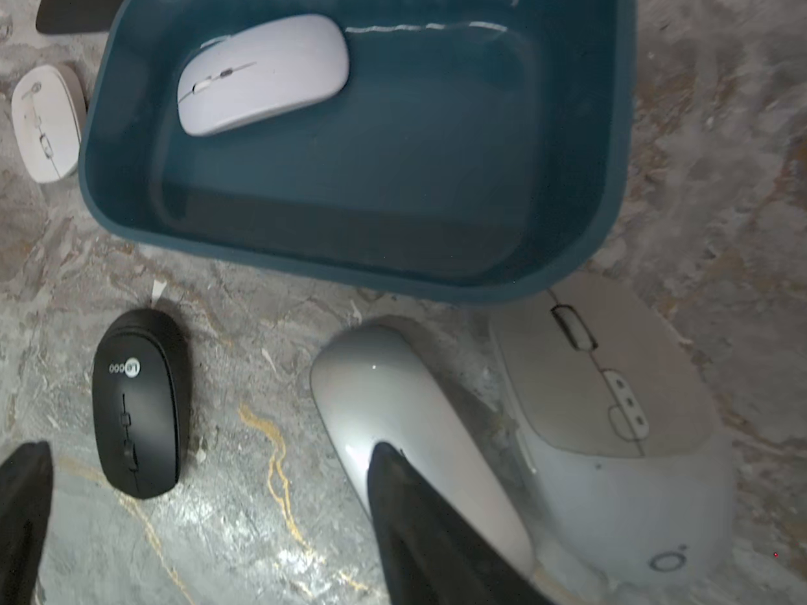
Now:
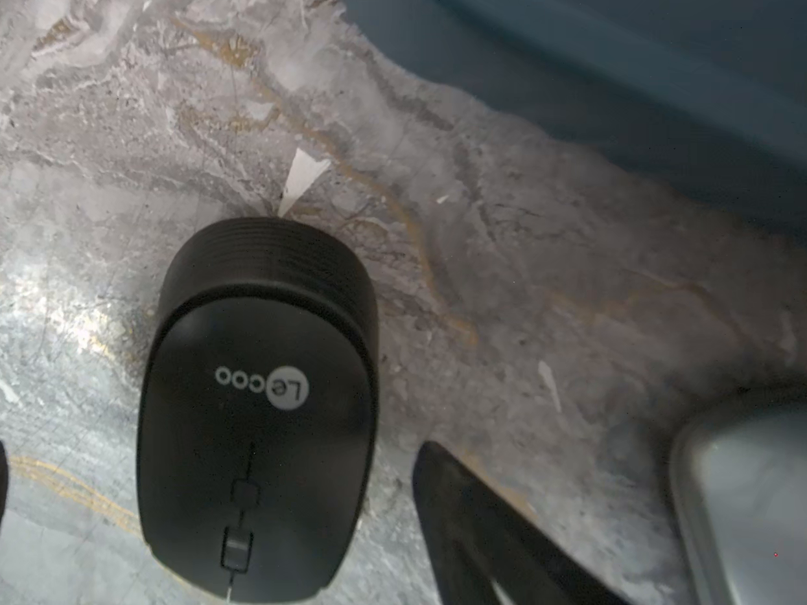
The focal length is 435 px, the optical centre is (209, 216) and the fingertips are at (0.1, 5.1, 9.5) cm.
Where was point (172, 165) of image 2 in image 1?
[110, 299]
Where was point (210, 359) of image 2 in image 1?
[107, 363]
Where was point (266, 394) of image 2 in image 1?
[125, 371]
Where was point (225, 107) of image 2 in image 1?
[127, 270]
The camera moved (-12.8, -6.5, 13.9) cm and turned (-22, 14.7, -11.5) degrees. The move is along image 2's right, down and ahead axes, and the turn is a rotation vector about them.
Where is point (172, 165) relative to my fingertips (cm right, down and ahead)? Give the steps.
Match in image 1: (110, 299)
Lens distortion: small
Corrected for the turn = (110, 299) rotated by (22, -14.7, 11.5) degrees = (-19, 93)
Disparity in x = -19 - 172 = -191 px
Pixels from centre = -19 - 209 = -228 px
Depth = (focal length * move right - pixels from centre * move ahead) / disparity = (435 * (-12.8) - (-228) * 13.9) / (-191) = (-5568 - (-3169.2)) / (-191) = -2398.8 / (-191) = 12.6 cm
Right of the camera = (x - centre x) * depth / focal length = (172 - 209) * 12.6 / 435 = -1.1 cm
Down from the camera = (y - centre y) * depth / focal length = (165 - 216) * 12.6 / 435 = -1.5 cm
From the fingertips = (right, down, depth) - fingertips = (-1.1, -1.5, 12.6) - (0.1, 5.1, 9.5) = (-1.2, -6.6, 3.1) cm
Is that point where the fingertips would close? no
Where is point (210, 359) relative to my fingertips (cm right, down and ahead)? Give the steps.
Match in image 1: (107, 363)
Lens distortion: small
Corrected for the turn = (107, 363) rotated by (22, -14.7, 11.5) degrees = (-27, 161)
Disparity in x = -27 - 210 = -237 px
Pixels from centre = -27 - 209 = -236 px
Depth = (focal length * move right - pixels from centre * move ahead) / disparity = (435 * (-12.8) - (-236) * 13.9) / (-237) = (-5568 - (-3280.4)) / (-237) = -2287.6 / (-237) = 9.7 cm
Right of the camera ≈ 0.0 cm
Down from the camera ≈ 3.0 cm
From the fingertips = (right, down, depth) - fingertips = (0.0, 3.0, 9.7) - (0.1, 5.1, 9.5) = (-0.1, -2.1, 0.2) cm
Is that point where the fingertips would close? no
